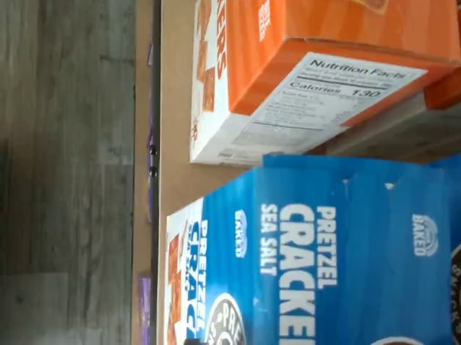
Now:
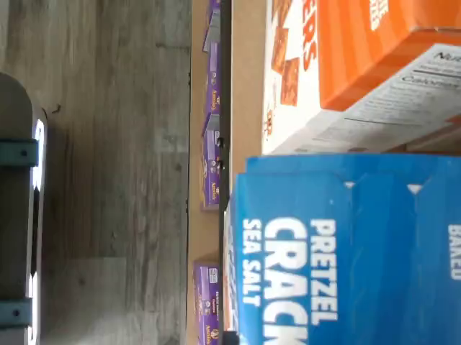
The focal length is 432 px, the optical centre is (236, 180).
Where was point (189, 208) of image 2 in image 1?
[134, 220]
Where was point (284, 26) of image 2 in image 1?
[205, 39]
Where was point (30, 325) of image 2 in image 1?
out of view
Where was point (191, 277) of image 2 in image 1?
[136, 289]
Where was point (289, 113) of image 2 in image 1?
[208, 118]
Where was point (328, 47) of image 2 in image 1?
[234, 56]
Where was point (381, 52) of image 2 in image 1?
[266, 60]
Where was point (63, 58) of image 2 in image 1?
[2, 69]
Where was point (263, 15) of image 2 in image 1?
[192, 31]
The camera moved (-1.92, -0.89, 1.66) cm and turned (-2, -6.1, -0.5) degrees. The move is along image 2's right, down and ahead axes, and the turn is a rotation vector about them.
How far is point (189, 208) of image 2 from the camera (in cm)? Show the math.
Same point in image 1: (134, 220)
Lens distortion: small
Without the rotation = (134, 220) rotated by (2, 6.1, 0.5) degrees = (181, 204)
Disparity in x = 181 - 189 = -8 px, too small to triangulate
Depth ~ 96.8 cm
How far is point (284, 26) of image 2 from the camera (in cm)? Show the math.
Same point in image 1: (205, 39)
Lens distortion: small
Without the rotation = (205, 39) rotated by (2, 6.1, 0.5) degrees = (252, 22)
Disparity in x = 252 - 284 = -32 px
Pixels from centre = 252 - 236 = 16 px
Depth = (focal length * move right - pixels from centre * move ahead) / disparity = (432 * (-1.92) - 16 * 1.66) / (-32) = (-829.44 - 26.56) / (-32) = -856 / (-32) = 26.8 cm
